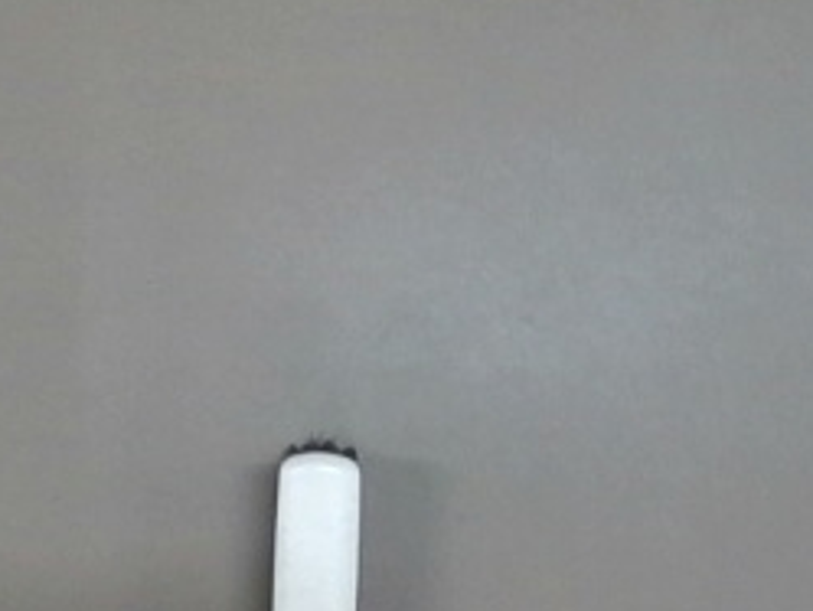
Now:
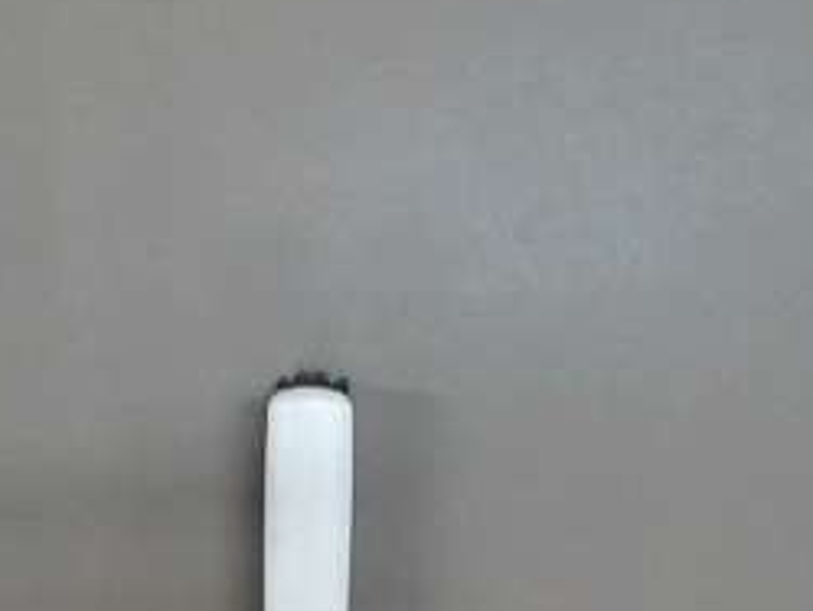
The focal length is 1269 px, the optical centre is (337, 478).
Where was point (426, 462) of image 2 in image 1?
[429, 528]
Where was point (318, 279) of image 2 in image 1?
[328, 352]
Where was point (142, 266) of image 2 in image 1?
[161, 337]
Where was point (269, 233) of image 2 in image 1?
[283, 308]
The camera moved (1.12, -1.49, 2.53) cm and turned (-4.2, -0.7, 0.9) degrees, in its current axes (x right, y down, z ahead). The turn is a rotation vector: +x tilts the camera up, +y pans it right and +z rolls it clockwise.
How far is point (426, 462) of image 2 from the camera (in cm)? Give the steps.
Match in image 1: (429, 528)
Lens distortion: small
Without the rotation = (429, 528) rotated by (4.2, 0.7, -0.9) degrees = (445, 433)
Disparity in y = 433 − 462 = -29 px
Pixels from centre = 433 − 478 = -45 px
Depth = (focal length × move down − pixels from centre × move ahead) ÷ disparity = (1269 × (-1.49) − (-45) × 2.53) ÷ (-29) = (-1890.81 − (-113.85)) ÷ (-29) = -1776.96 ÷ (-29) = 61.3 cm
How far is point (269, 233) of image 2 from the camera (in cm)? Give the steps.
Match in image 1: (283, 308)
Lens distortion: small
Without the rotation = (283, 308) rotated by (4.2, 0.7, -0.9) degrees = (295, 213)
Disparity in x = 295 − 269 = 26 px
Pixels from centre = 295 − 337 = -42 px
Depth = (focal length × move right − pixels from centre × move ahead) ÷ disparity = (1269 × 1.12 − (-42) × 2.53) ÷ 26 = (1421.28 − (-106.26)) ÷ 26 = 1527.54 ÷ 26 = 58.8 cm
